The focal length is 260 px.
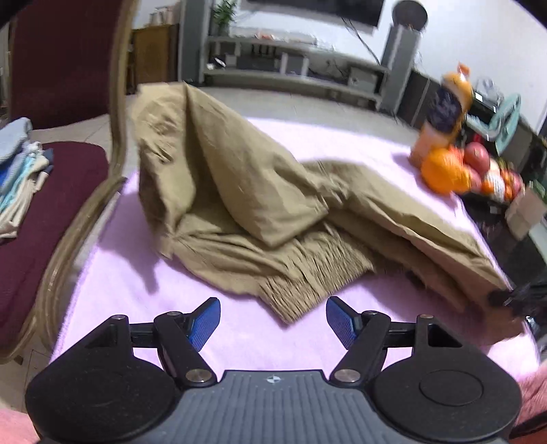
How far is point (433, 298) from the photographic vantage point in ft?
0.949

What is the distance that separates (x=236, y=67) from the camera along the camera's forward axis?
1838mm

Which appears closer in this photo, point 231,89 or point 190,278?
point 190,278

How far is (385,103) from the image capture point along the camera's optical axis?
6.829 ft

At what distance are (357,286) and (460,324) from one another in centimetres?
16.6

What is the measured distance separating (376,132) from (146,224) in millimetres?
1967

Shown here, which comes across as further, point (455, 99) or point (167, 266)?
point (455, 99)

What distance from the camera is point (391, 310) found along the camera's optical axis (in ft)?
0.896

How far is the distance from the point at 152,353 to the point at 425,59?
301.2 centimetres

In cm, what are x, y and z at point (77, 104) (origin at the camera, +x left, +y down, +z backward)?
(35.6, -25.1, -30.2)

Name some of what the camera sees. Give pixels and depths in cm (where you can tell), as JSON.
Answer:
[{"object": "juice bottle", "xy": [448, 113], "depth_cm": 41.1}, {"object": "pink-covered table", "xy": [136, 283], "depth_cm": 24.7}, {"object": "tan garment", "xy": [246, 204]}, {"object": "maroon seat", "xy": [51, 191]}]

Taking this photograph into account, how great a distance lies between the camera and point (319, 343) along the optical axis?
0.240m

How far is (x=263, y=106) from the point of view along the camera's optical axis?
5.595 feet

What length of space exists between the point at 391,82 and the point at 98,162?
100.30 inches

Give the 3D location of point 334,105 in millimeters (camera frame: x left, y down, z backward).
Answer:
(-546, -1253, -2025)

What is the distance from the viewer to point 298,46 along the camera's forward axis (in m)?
1.662

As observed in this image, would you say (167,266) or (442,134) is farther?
(442,134)

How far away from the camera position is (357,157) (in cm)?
50.7
